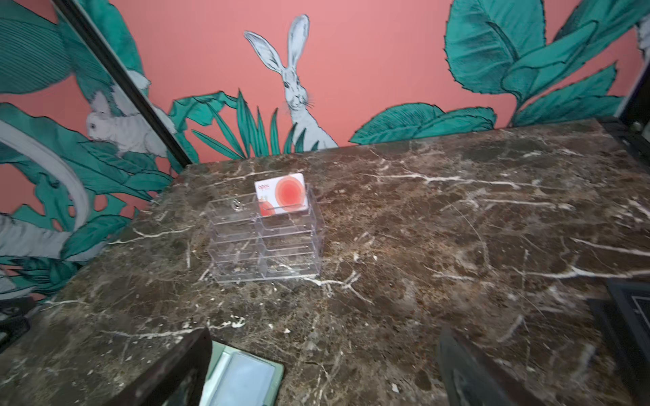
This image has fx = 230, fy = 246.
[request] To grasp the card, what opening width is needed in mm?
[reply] The estimated width of the card is 56 mm.
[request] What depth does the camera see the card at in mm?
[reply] Seen from the camera, the card lies at a depth of 376 mm.
